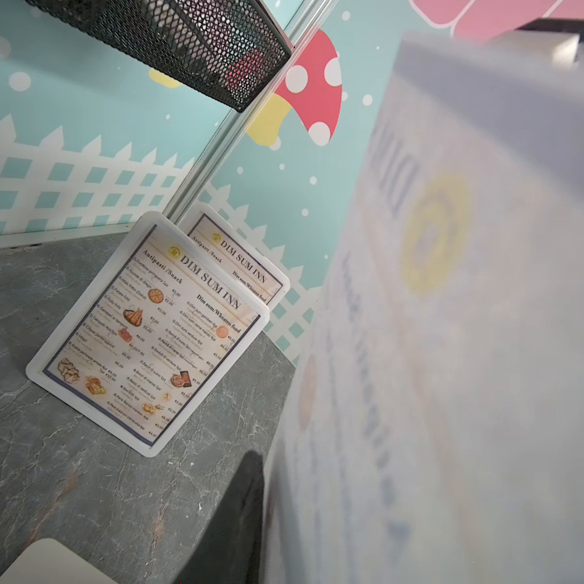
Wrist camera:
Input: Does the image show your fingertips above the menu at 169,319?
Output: No.
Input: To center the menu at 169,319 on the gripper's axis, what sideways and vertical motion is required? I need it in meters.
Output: 0.14 meters to the left, 0.11 meters down.
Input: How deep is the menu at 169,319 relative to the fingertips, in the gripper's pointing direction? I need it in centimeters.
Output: 24 centimeters.
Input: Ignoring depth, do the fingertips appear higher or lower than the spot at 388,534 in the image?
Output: Higher.
